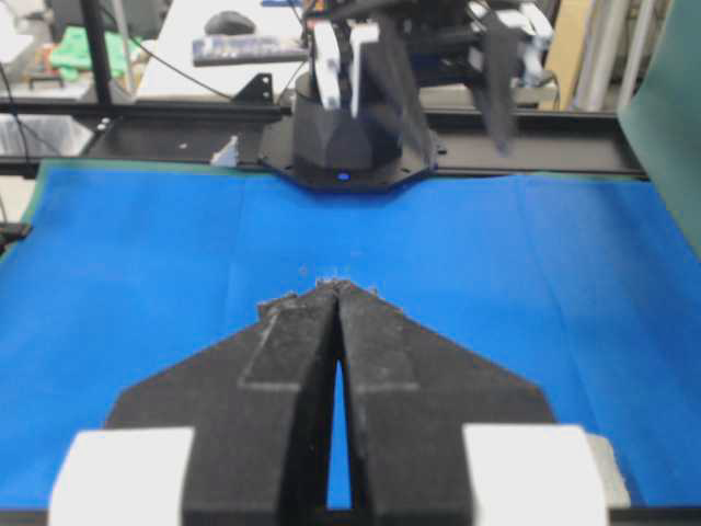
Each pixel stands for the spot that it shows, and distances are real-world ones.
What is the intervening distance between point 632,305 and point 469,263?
5.71 inches

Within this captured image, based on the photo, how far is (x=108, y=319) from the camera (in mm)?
575

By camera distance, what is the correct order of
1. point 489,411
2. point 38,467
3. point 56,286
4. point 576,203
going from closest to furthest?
1. point 489,411
2. point 38,467
3. point 56,286
4. point 576,203

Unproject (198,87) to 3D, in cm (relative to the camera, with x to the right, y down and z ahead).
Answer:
(-21.1, -26.8, 102.2)

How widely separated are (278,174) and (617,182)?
377mm

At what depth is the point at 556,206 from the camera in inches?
29.43

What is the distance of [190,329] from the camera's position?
1.866 feet

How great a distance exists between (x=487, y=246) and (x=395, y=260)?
3.70 inches

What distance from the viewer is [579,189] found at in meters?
0.781

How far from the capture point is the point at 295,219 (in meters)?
0.709

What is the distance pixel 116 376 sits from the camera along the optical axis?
0.523 m

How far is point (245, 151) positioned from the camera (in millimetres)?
827

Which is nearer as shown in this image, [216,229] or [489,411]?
[489,411]

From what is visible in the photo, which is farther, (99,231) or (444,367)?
(99,231)

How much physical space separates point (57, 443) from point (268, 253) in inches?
10.21

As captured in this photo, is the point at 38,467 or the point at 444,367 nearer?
the point at 444,367

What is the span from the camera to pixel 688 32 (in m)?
0.745

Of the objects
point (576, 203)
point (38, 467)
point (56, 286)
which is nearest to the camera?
point (38, 467)

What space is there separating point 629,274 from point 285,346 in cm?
61.4

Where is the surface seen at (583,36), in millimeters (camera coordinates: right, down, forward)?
(845, -843, 2533)

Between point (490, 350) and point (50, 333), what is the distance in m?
0.346

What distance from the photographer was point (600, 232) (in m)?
0.709

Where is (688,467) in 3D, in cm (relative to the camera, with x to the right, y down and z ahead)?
(22.8, 12.9, 47.3)
